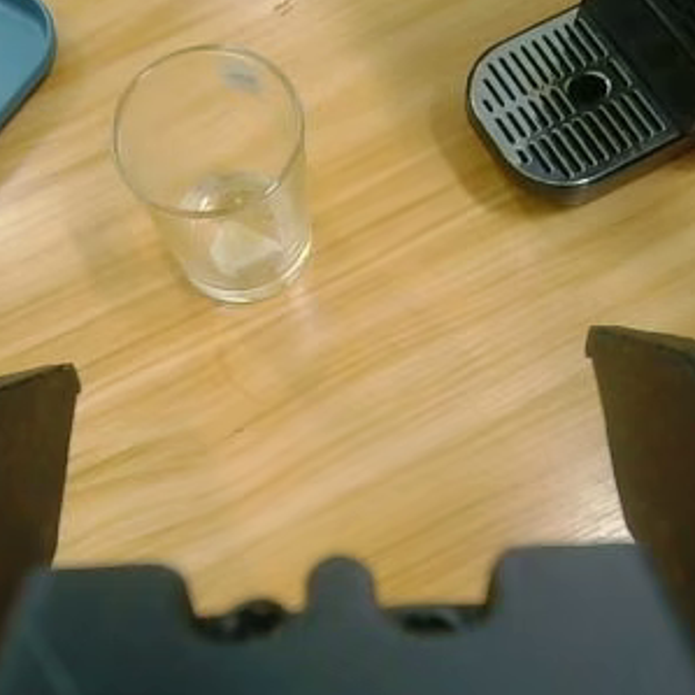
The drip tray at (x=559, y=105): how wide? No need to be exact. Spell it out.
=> Seven centimetres
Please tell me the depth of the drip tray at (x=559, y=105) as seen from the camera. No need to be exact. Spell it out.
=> Thirty-two centimetres
